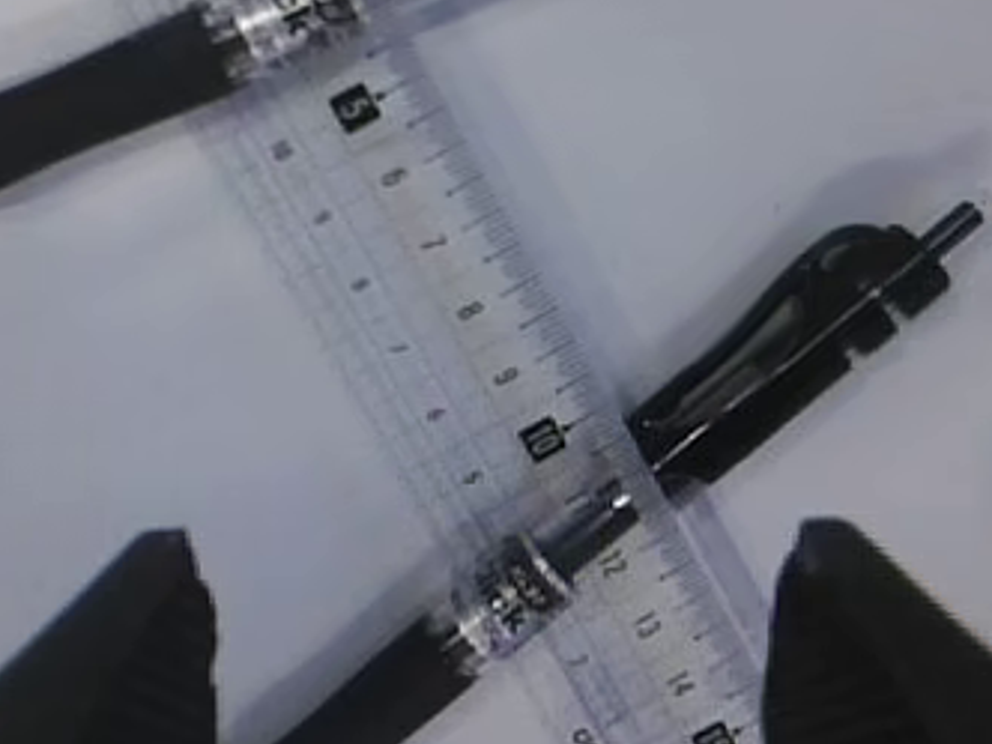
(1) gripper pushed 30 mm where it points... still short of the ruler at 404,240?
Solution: Yep
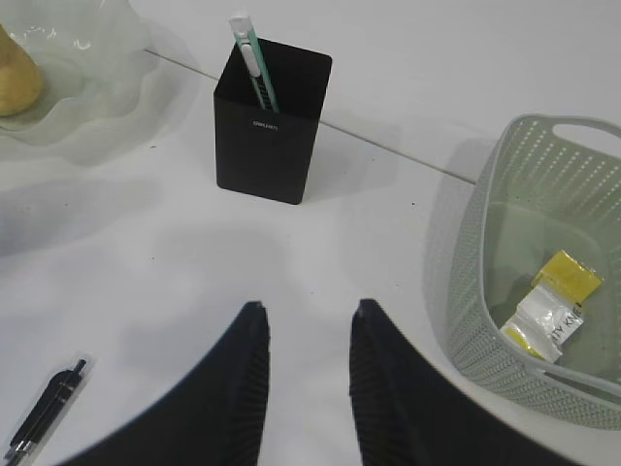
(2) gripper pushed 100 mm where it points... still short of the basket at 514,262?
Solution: Yep
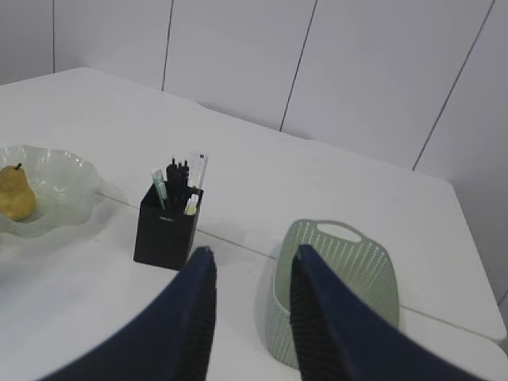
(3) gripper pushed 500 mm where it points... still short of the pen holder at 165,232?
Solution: Nope
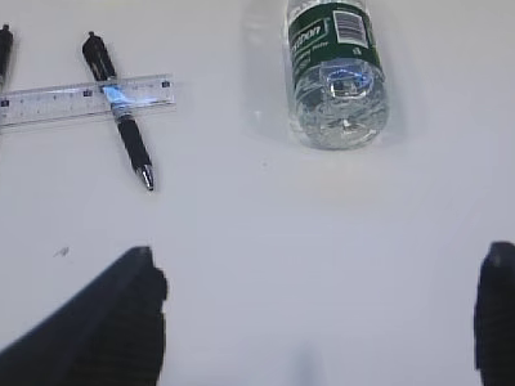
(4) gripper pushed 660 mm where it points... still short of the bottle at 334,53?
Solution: Nope
